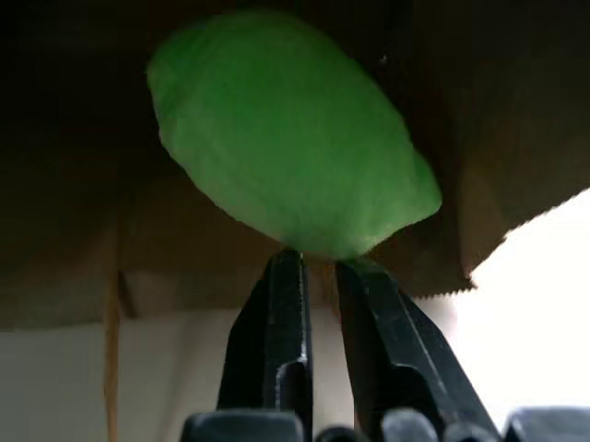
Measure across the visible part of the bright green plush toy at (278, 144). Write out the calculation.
Actual size ≈ 5.9 cm
Endpoints: (213, 201), (365, 71)
Apparent size = √((365 - 213)² + (201 - 71)²) = 200 px
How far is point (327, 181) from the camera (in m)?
0.087
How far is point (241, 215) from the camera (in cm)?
9.9
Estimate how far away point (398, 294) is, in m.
0.073
